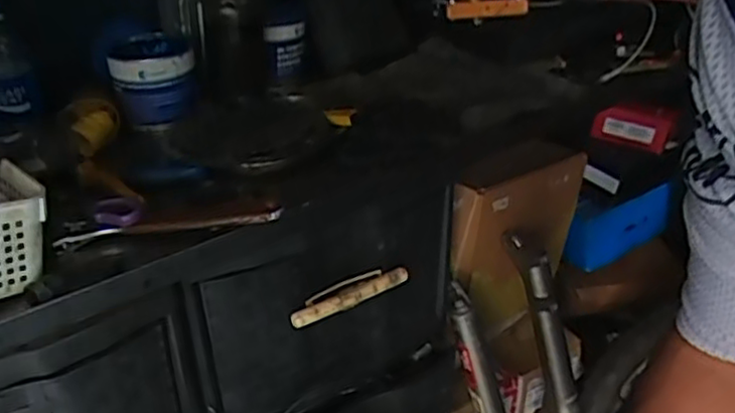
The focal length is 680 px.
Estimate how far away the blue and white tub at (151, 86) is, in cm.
85.5
